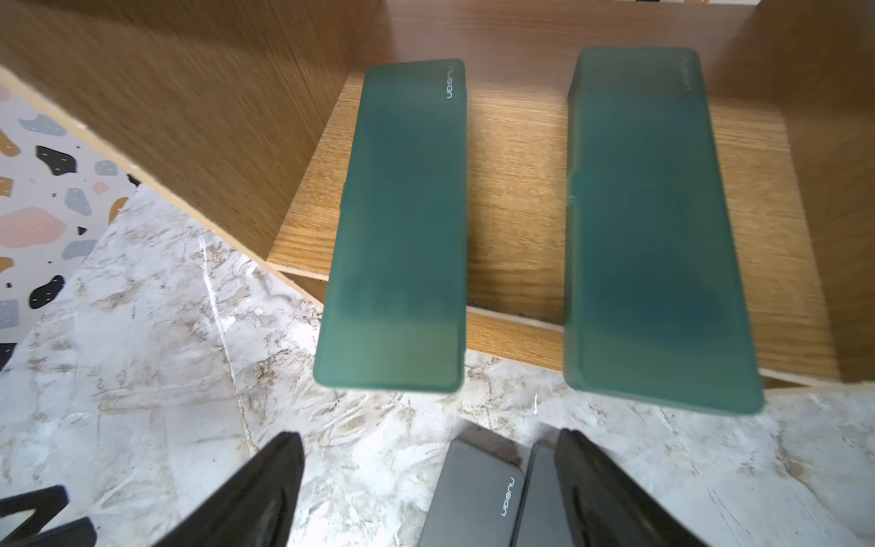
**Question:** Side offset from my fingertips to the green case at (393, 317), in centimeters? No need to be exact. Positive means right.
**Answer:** -2

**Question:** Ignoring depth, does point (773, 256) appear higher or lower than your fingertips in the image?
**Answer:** Higher

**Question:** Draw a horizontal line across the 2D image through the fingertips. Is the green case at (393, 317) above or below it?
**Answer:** Above

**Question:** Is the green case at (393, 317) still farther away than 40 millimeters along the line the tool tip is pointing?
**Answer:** Yes

